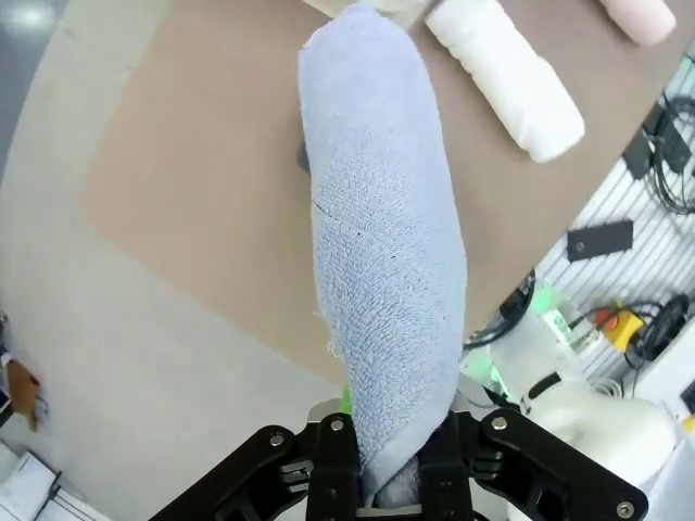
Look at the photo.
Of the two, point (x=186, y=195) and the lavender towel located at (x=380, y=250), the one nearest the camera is the lavender towel located at (x=380, y=250).
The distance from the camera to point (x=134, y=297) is 1548 millimetres.
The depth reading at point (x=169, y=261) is 524 millimetres.
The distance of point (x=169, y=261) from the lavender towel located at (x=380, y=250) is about 478 millimetres.
